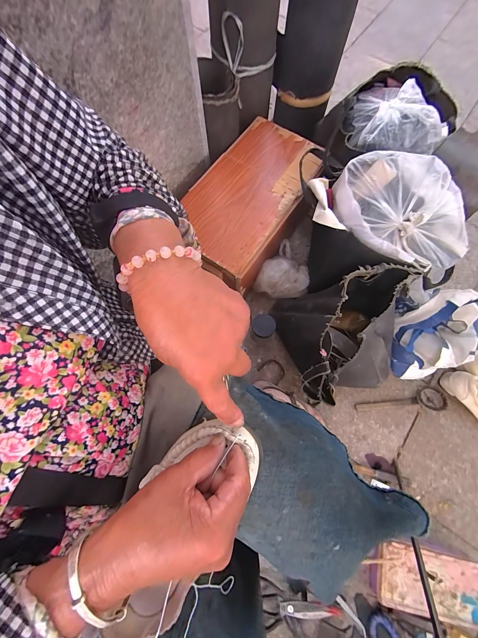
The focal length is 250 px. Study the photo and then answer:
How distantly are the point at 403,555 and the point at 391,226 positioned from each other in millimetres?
710

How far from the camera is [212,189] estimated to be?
0.667 meters

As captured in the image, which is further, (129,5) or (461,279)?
(461,279)

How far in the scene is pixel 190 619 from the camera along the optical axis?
26.9cm

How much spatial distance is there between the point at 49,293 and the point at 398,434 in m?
0.796

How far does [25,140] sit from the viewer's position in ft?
0.576

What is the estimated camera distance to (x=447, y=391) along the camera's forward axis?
0.674m

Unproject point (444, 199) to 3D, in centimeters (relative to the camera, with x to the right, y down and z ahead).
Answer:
(42.5, -24.4, 52.3)

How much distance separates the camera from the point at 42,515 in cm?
20.4

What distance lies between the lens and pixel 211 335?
183 mm

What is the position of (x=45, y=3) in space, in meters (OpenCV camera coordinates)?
(-0.230, -0.373, 0.314)

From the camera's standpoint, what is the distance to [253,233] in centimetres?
62.0

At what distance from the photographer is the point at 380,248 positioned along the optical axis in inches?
21.56

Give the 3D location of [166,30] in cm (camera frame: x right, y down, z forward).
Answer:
(-12.5, -50.0, 45.5)

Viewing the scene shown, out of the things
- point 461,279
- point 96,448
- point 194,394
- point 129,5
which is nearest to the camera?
point 96,448

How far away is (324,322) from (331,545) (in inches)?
13.85

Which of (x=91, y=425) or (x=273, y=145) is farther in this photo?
(x=273, y=145)

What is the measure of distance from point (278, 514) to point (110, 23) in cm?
67.4

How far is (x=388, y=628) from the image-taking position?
51.0 centimetres

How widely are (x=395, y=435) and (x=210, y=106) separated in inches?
37.25

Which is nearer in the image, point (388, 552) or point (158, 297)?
point (158, 297)

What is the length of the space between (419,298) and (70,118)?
764 mm

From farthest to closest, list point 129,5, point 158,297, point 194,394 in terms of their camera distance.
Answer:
point 129,5
point 194,394
point 158,297
